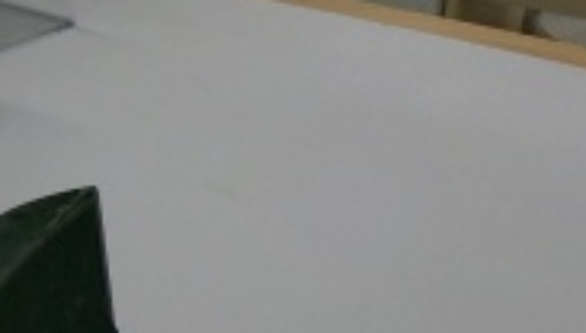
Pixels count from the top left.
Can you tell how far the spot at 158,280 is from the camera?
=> 24.2cm.
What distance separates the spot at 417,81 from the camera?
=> 38.2cm.
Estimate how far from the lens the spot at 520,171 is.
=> 29.7cm.
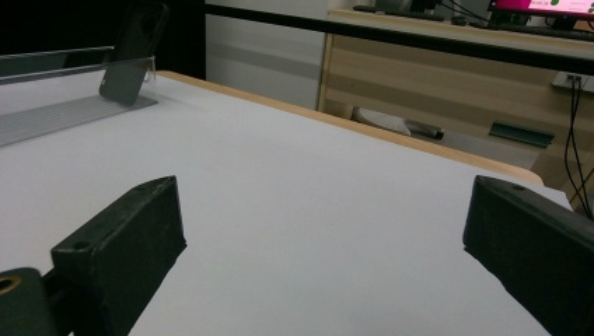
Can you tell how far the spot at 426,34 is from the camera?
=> 123.8cm.
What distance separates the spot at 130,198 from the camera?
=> 7.7cm.
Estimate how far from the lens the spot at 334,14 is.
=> 139.5cm.
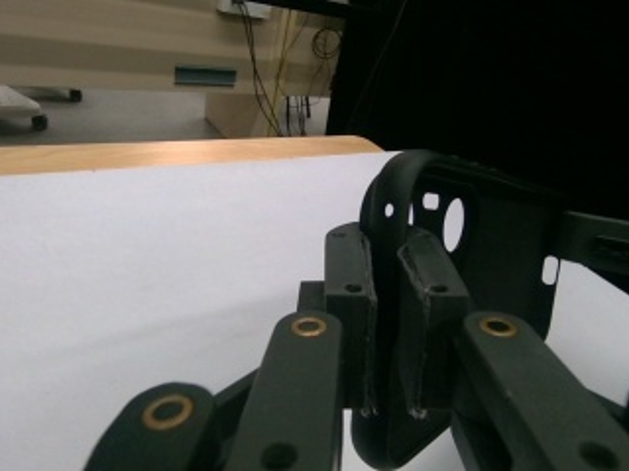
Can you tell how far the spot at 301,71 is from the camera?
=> 162.4cm.
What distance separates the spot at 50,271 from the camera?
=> 27.5cm.
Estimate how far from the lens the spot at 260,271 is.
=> 31.7cm.
